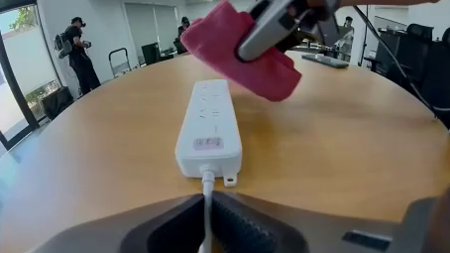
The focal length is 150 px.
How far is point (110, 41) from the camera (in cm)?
325.5
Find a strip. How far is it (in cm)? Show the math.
Pixel: (209, 128)
Endpoints: (179, 132), (239, 132)
Size in the image = 239 − 179 = 60 px
Actual size ≈ 5.4 cm
Distance from the camera = focal length × actual size / size in the image = 150 × 5.4 / 60 = 13.5 cm
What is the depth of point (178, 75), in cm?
41.5
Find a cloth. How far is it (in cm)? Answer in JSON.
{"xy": [232, 48], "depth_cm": 15.4}
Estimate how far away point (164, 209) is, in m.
0.080
